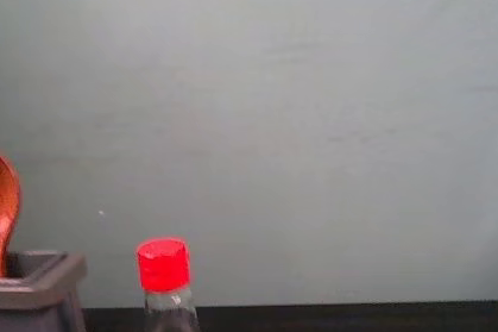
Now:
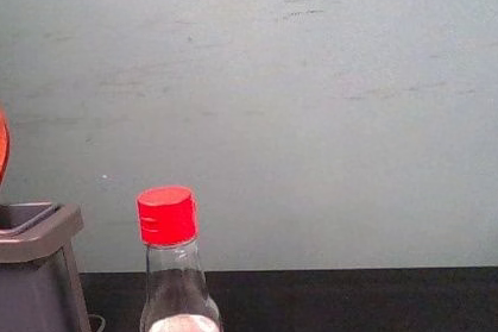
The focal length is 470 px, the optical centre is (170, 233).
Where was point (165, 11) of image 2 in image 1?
[159, 57]
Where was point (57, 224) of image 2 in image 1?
[65, 273]
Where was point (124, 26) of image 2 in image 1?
[119, 71]
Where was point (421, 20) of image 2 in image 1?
[397, 68]
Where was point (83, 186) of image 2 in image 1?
[80, 221]
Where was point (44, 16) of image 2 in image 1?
[44, 61]
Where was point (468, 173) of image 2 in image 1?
[447, 208]
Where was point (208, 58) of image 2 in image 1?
[199, 101]
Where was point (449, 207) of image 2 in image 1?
[431, 240]
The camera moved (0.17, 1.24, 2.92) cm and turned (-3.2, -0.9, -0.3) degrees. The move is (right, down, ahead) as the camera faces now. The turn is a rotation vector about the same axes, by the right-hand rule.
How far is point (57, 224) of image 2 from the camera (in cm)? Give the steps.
Same point in image 1: (65, 273)
Lens distortion: small
Corrected for the turn = (65, 273) rotated by (3.2, 0.9, 0.3) degrees = (73, 246)
Parallax in y = 246 − 224 = 22 px
Pixels from centre = 246 − 233 = 13 px
Depth = (focal length × move down − pixels from centre × move ahead) ÷ parallax = (470 × 1.24 − 13 × 2.92) ÷ 22 = (582.8 − 37.96) ÷ 22 = 544.84 ÷ 22 = 24.8 cm
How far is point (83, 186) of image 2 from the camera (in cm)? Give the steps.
Same point in image 1: (80, 221)
Lens distortion: small
Corrected for the turn = (80, 221) rotated by (3.2, 0.9, 0.3) degrees = (88, 194)
Parallax in y = 194 − 186 = 8 px, too small to triangulate
Estimated depth ≈ 85.6 cm
